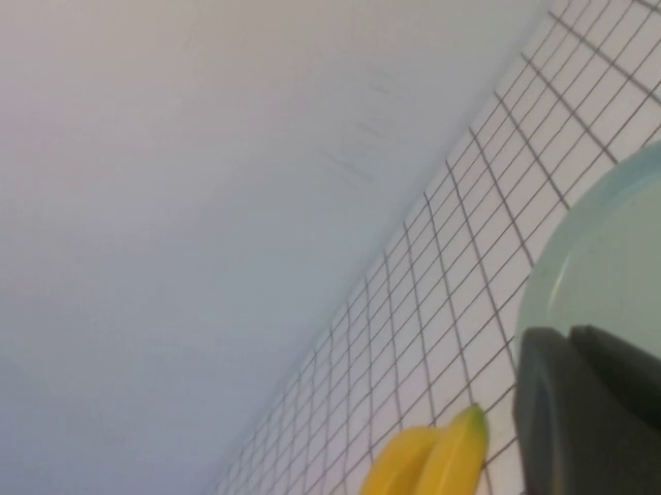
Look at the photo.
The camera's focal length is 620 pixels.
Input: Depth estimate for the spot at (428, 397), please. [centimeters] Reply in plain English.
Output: Roughly 55.6 cm from the viewpoint.
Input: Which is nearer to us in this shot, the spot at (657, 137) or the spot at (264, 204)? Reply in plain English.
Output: the spot at (657, 137)
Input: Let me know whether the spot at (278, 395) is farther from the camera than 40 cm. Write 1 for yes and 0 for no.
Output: 1
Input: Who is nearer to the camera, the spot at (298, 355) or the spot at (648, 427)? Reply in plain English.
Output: That would be the spot at (648, 427).
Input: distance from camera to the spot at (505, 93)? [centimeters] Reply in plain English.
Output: The camera is 73.3 cm from the spot at (505, 93).
